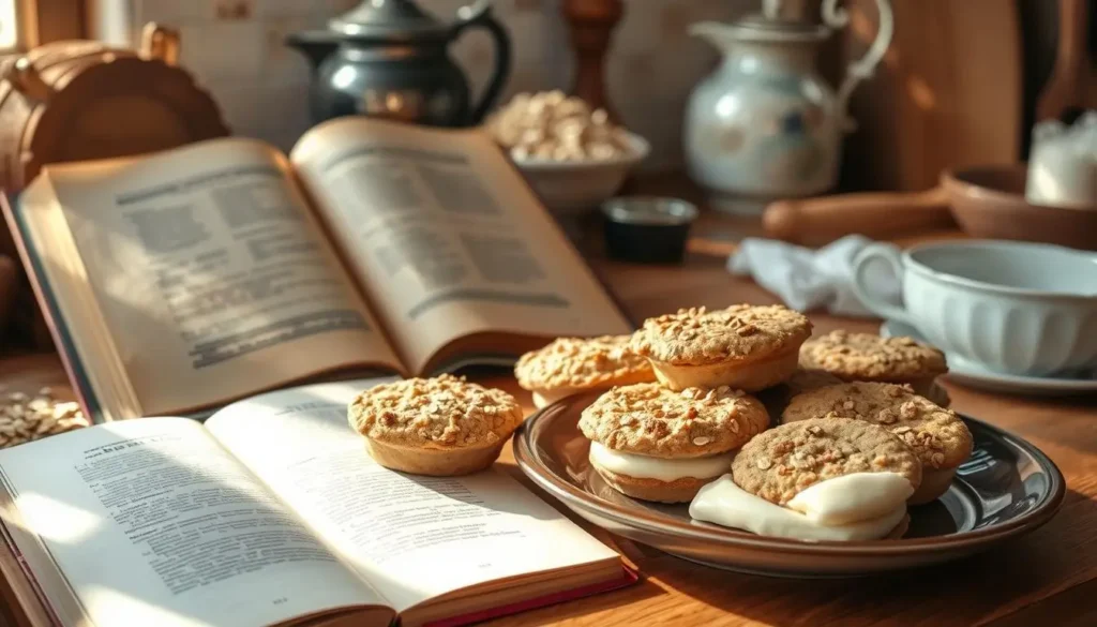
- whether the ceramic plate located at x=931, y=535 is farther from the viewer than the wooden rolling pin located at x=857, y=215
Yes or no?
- No.
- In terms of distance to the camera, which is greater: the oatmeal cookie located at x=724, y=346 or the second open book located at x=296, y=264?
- The second open book.
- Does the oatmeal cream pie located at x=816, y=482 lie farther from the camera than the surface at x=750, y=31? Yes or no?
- No.
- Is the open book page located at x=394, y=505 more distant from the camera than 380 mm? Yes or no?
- Yes.
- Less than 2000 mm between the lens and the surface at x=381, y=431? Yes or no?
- Yes.
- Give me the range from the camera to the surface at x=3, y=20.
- 1.327 m.
